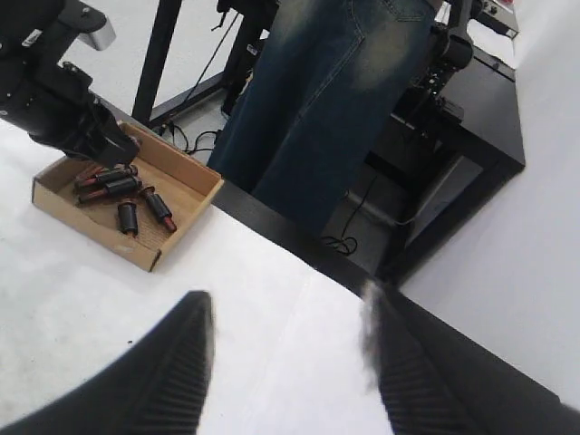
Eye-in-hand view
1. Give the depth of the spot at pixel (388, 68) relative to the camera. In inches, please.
Approximately 42.0 inches.
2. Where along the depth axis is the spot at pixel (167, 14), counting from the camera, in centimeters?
139.3 centimeters, roughly.
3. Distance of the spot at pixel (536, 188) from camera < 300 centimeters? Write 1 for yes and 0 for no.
1
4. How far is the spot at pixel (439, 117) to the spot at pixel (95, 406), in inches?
Just about 49.5 inches.
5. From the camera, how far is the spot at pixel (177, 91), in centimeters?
It's about 201.0 centimeters away.
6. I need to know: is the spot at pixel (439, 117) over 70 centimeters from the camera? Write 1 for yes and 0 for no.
1
